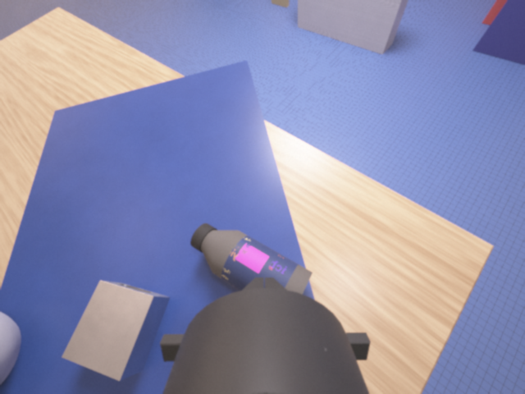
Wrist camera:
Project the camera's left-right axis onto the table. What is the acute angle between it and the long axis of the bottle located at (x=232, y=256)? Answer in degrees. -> 31
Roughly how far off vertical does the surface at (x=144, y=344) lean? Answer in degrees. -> 0
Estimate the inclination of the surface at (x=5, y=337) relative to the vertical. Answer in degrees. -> 14
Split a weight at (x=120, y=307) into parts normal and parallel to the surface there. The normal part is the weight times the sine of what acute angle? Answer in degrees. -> 90
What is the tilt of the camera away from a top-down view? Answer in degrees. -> 27
